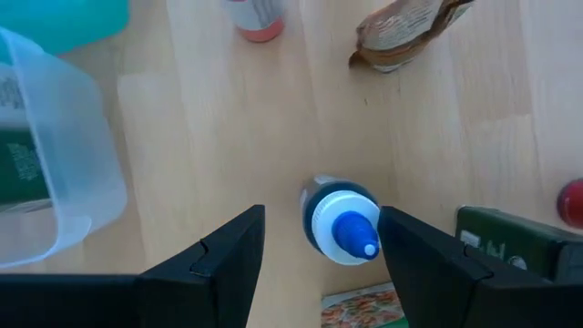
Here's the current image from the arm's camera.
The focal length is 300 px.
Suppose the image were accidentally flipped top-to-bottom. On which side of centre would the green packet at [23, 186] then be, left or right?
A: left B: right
A
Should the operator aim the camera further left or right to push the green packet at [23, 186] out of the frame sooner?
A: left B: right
B
